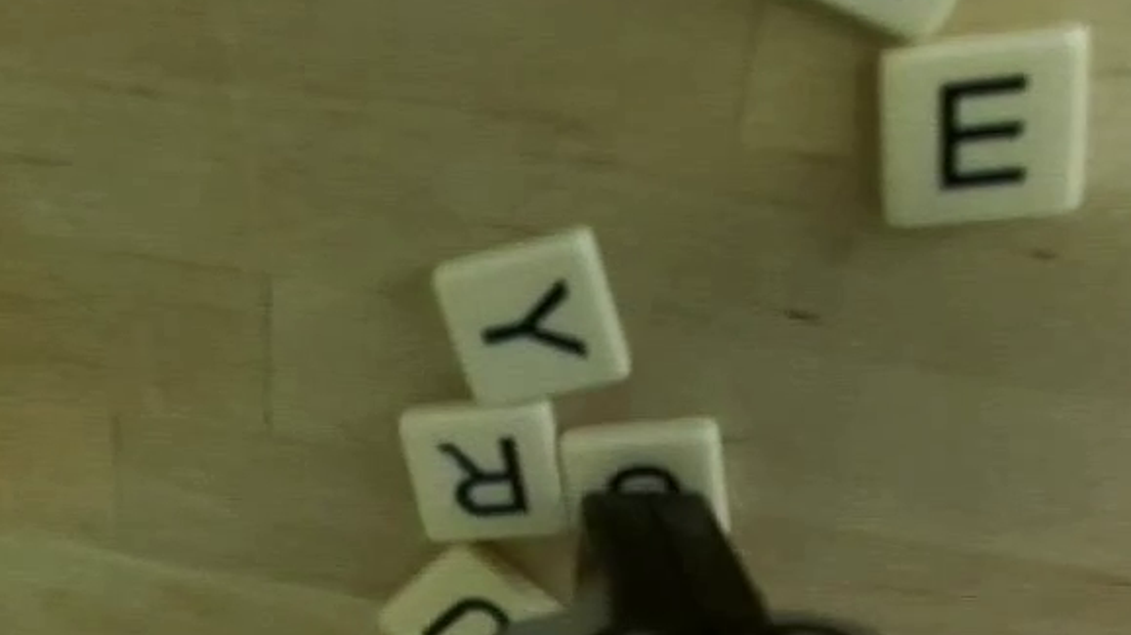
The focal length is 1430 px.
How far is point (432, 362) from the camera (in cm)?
17.4
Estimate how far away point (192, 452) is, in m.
0.19
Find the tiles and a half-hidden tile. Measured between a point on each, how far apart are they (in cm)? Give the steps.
Tiles: at (534, 315), depth ≈ 16.3 cm
Half-hidden tile: at (680, 448), depth ≈ 16.9 cm
Difference in the image plane ≈ 2.4 cm
Depth difference = 16.9 - 16.3 = 0.6 cm
Straight-line distance = √(difference in the image plane² + depth difference²) = √(2.4² + 0.6²) = 2.5 cm
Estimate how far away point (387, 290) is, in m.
0.17
